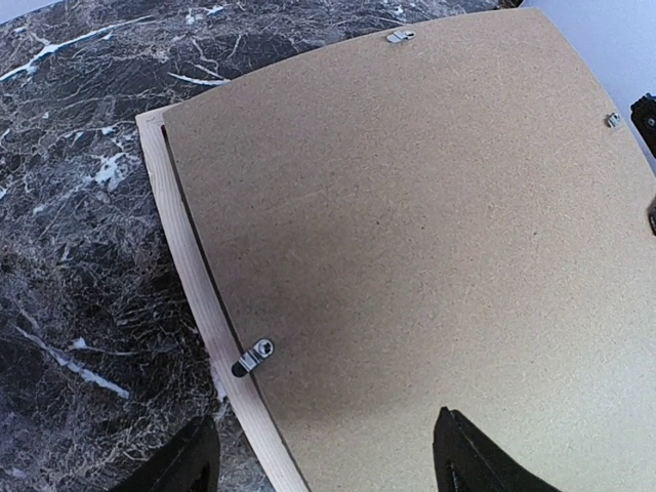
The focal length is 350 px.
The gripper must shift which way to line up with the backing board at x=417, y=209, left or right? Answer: right
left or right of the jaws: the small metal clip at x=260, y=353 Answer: left
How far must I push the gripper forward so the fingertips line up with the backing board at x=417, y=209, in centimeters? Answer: roughly 9.9 cm
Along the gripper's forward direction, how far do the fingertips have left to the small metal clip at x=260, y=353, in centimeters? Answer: roughly 5.7 cm
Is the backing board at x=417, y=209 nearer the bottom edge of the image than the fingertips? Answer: no
